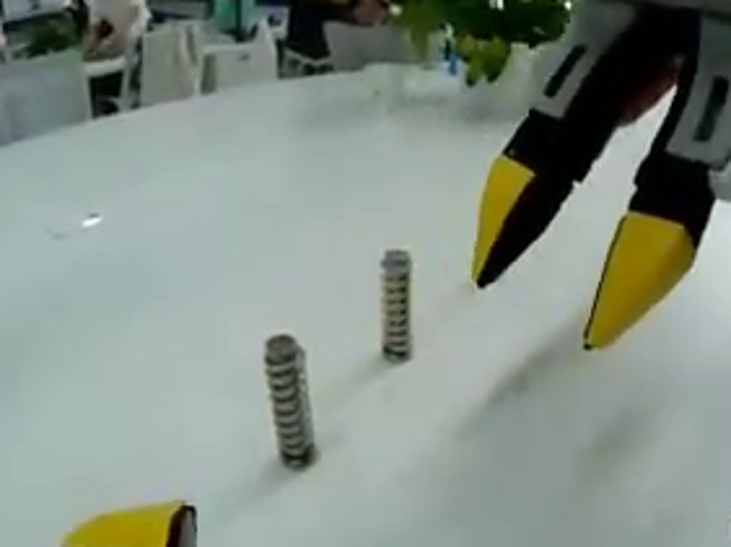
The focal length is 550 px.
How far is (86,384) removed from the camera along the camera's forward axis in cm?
26.8

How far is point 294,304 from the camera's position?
0.339 m

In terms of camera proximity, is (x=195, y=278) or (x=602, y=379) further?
(x=195, y=278)

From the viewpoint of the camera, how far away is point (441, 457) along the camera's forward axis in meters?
0.220

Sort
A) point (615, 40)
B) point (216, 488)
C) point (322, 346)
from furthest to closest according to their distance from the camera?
point (322, 346)
point (216, 488)
point (615, 40)

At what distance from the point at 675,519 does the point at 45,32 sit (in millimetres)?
3795

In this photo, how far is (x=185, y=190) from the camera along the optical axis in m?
0.555

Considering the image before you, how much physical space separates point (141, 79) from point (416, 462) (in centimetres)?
280.3

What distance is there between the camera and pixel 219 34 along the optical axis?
3513 millimetres

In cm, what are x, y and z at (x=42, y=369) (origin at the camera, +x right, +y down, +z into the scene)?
(-19.2, 5.5, 27.9)

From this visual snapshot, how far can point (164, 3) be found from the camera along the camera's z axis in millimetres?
4263

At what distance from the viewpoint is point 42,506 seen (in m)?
0.192

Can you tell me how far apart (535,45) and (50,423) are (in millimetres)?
817

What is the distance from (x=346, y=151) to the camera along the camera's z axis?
67.7 cm

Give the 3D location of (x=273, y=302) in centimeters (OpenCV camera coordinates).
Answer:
(-5.8, 1.8, 34.3)

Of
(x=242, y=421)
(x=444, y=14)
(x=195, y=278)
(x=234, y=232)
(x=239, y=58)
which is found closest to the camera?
(x=242, y=421)

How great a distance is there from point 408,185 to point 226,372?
322mm

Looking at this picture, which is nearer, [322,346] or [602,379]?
[602,379]

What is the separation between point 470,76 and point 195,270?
585mm

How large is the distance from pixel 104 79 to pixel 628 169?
2.842 m

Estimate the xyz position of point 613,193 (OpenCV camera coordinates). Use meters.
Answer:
(0.252, -0.083, 0.518)

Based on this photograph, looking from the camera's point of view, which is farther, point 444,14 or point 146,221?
point 444,14

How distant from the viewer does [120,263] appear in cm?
40.0
